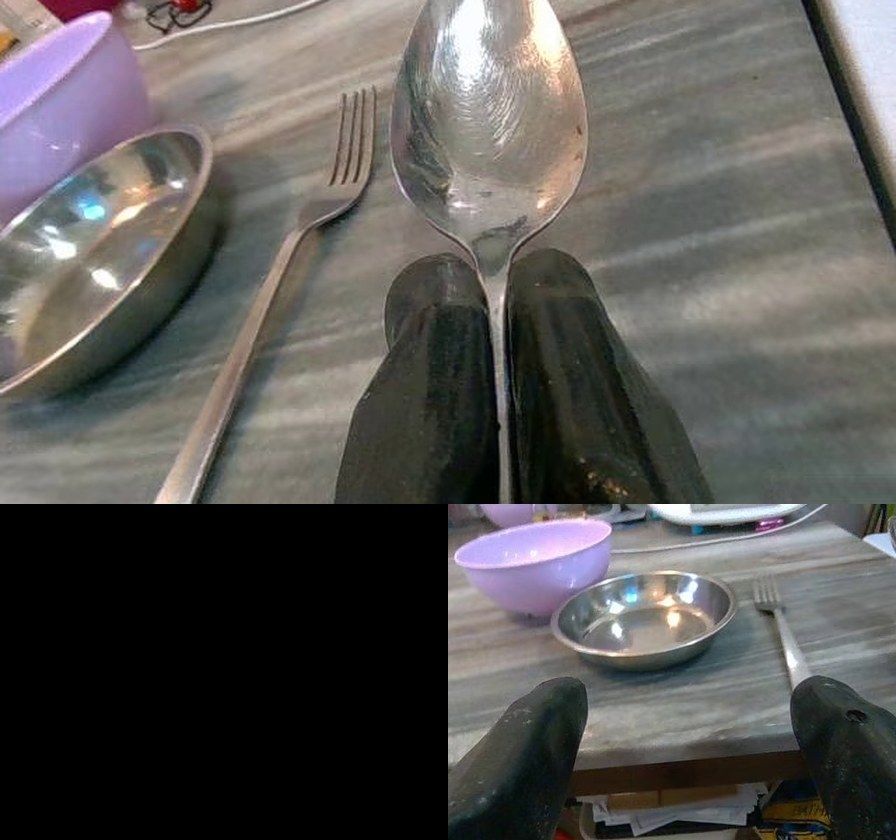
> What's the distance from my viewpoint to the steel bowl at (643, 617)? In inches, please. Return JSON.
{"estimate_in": 11.7}
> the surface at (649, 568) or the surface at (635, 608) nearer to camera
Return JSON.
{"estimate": "surface at (635, 608)"}
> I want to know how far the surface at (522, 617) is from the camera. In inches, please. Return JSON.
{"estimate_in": 13.0}
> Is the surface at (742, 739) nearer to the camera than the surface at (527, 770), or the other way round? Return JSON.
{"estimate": "surface at (527, 770)"}
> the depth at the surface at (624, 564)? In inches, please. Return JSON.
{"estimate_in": 17.1}
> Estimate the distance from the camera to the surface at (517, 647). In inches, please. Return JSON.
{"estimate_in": 11.3}
